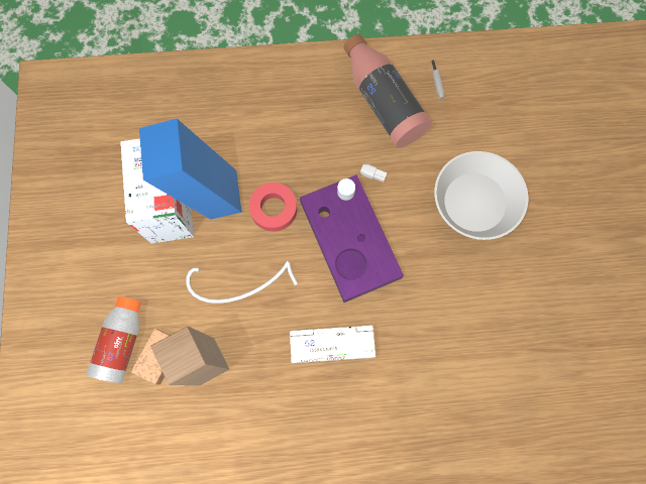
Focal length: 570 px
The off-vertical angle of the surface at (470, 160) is 28°.
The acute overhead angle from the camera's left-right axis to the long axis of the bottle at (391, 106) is 60°.
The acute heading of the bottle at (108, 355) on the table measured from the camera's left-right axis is 77°.
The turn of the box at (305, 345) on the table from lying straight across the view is 4°.
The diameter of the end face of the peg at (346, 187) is 2.3 cm.
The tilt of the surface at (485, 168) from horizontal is 60°.
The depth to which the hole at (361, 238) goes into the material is 0.6 cm.
